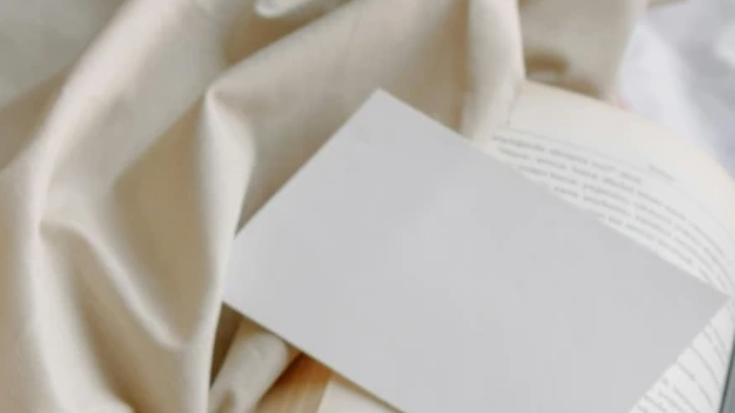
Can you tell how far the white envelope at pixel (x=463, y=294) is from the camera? 94.1 cm
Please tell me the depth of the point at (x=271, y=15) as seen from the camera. 99.5 cm
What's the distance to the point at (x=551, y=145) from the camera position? 102.5 cm
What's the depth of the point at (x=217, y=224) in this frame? 90.8 cm
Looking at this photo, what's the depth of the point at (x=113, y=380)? 88.6 cm
